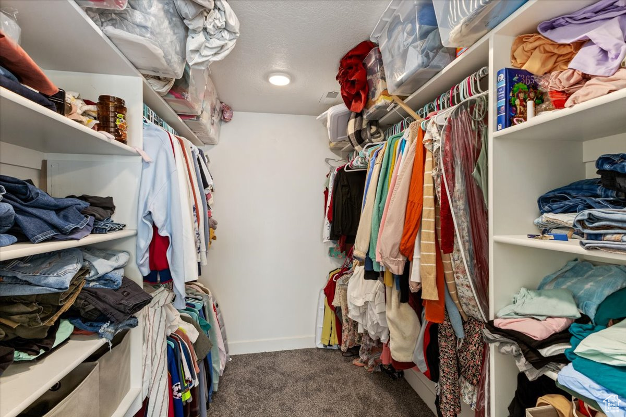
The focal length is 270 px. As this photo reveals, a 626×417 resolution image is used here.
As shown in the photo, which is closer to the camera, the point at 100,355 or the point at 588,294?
the point at 588,294

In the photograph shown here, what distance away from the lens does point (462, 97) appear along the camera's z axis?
1221 mm

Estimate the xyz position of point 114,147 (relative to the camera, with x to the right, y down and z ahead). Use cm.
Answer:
(-75, -23, 104)

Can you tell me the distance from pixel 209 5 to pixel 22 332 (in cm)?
121

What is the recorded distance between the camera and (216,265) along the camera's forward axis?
258cm

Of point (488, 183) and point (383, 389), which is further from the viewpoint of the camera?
point (383, 389)

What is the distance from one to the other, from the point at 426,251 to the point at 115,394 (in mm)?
1327

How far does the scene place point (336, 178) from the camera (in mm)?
2336

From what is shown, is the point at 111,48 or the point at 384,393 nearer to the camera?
the point at 111,48

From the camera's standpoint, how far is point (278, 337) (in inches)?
106

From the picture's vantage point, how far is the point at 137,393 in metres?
1.12

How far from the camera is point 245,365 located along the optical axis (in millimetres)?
2377

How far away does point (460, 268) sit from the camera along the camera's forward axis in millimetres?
1113

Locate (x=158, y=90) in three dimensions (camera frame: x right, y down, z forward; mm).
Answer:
(-754, -574, 1336)

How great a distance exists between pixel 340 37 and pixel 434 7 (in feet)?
1.89

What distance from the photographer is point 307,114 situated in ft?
9.05

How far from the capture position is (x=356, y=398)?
75.5 inches

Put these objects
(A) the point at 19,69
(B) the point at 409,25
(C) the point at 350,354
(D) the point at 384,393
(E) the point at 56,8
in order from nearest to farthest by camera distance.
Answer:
(A) the point at 19,69, (E) the point at 56,8, (B) the point at 409,25, (D) the point at 384,393, (C) the point at 350,354

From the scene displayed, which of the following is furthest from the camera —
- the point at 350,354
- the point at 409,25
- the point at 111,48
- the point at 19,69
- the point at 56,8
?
the point at 350,354

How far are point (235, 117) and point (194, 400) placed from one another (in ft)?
7.34

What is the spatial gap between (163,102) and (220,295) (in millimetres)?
1802

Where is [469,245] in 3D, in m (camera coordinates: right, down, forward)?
(0.63, 0.15, 1.10)

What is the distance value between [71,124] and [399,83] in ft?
4.43
